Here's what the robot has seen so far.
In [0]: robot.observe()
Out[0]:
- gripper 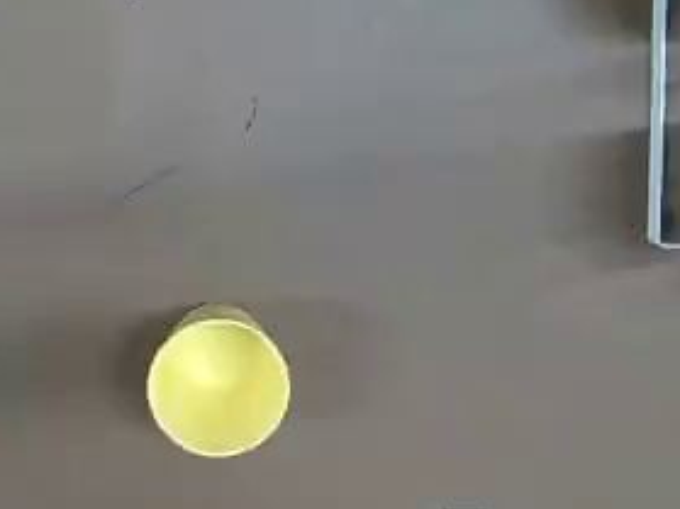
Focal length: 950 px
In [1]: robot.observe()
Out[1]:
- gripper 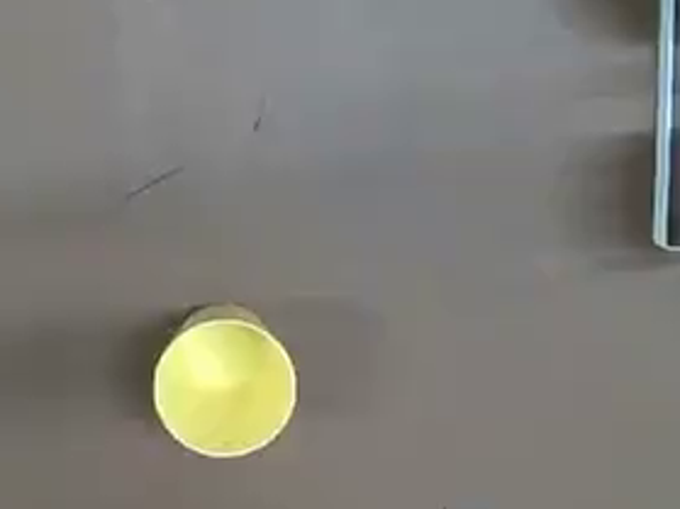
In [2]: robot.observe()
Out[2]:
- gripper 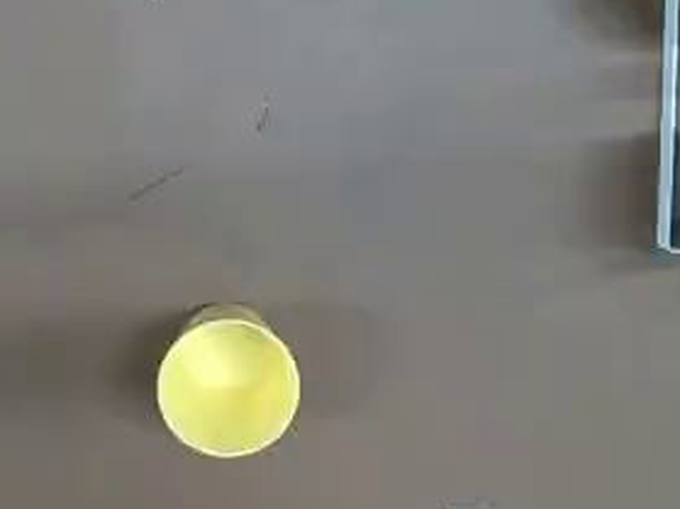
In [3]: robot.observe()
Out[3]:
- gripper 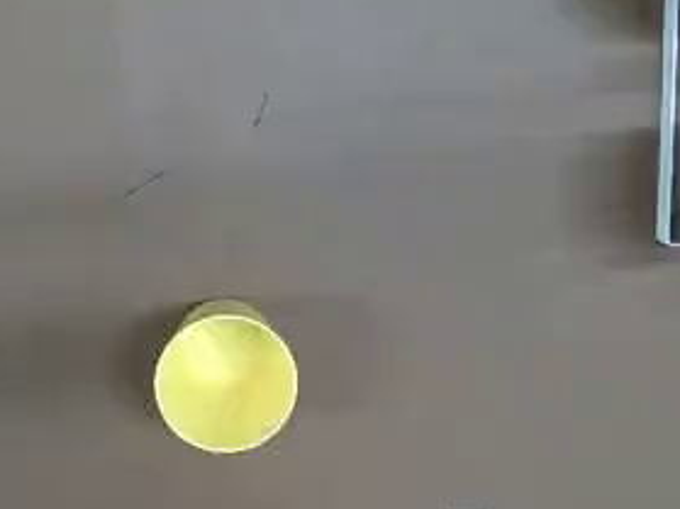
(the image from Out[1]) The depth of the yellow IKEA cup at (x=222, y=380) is 53 centimeters.
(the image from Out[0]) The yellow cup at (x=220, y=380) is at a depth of 53 centimeters.
